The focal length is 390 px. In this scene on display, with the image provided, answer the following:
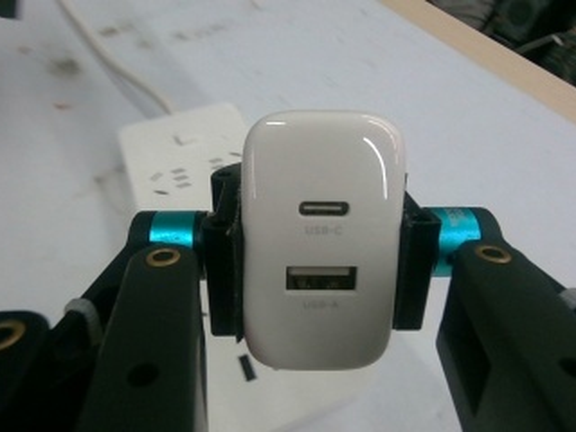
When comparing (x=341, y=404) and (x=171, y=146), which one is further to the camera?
(x=171, y=146)

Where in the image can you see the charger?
[323, 243]

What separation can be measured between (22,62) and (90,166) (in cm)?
15.7

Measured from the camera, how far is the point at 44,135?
299mm

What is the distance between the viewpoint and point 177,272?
0.071 metres

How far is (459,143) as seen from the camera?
32.7 centimetres

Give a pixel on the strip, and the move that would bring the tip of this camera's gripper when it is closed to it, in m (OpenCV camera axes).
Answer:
(180, 153), offset (-0.076, -0.048, 0.146)

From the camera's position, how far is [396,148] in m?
0.086

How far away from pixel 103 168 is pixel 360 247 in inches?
9.98

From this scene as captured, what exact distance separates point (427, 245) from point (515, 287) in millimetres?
23

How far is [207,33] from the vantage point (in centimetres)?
39.5

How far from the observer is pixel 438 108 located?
351 mm

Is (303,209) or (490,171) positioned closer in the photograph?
(303,209)

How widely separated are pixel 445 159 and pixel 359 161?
10.12 inches

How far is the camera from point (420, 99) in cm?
35.6

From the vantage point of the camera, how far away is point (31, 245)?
0.245 m

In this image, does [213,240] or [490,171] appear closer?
[213,240]

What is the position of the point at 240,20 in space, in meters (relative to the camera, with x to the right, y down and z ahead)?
(-0.051, -0.208, 0.413)

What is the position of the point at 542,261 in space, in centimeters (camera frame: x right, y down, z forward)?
(16.9, 3.1, 26.6)
